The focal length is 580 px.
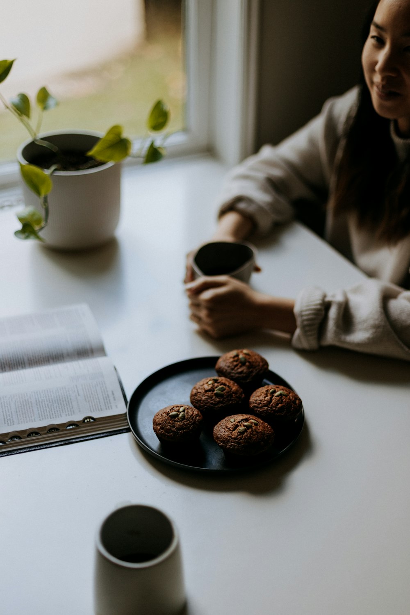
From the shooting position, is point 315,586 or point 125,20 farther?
point 125,20

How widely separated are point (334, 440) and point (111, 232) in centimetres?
63

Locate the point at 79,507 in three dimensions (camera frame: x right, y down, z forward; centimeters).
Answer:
(-14, 23, 67)

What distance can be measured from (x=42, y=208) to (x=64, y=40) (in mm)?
696

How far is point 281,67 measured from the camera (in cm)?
138

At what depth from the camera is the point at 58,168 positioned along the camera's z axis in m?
1.10

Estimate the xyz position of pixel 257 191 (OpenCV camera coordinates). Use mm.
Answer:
(111, -245, 1225)

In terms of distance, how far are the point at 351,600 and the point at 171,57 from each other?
55.7 inches

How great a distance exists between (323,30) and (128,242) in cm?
70

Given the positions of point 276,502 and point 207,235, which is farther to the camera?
point 207,235

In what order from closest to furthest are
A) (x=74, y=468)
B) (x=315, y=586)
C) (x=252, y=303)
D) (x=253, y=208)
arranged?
(x=315, y=586) < (x=74, y=468) < (x=252, y=303) < (x=253, y=208)

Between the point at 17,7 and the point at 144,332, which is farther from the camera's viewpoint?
the point at 17,7

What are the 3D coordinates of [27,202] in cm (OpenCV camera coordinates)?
(-33, -19, 107)

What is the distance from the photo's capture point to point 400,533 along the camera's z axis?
65 centimetres

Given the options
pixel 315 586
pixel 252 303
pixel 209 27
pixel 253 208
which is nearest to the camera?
pixel 315 586

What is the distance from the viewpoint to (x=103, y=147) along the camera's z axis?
3.27 feet

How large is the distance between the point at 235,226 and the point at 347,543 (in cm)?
68

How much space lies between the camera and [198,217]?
50.3 inches

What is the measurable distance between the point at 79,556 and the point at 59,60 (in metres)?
1.39

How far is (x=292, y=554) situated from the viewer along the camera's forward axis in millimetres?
623

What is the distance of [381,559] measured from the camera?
62 centimetres

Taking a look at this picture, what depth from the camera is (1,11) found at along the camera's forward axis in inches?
52.2

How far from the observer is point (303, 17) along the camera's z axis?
4.38 ft
